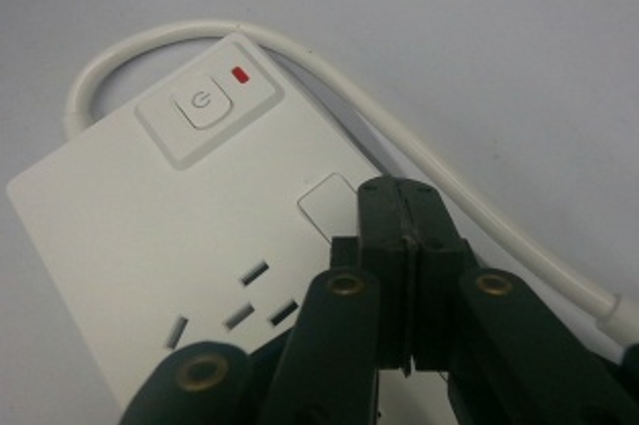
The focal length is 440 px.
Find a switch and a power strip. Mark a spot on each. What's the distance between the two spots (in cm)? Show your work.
Switch: pixel (198, 98), depth ≈ 12.8 cm
Power strip: pixel (186, 208), depth ≈ 11.8 cm
Offset across the image ≈ 3.1 cm
Depth offset = 12.8 - 11.8 = 1.0 cm
Straight-line distance = √(offset across the image² + depth offset²) = √(3.1² + 1.0²) = 3.3 cm
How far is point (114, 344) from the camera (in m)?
0.11
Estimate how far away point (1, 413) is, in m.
0.12
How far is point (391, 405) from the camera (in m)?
0.10
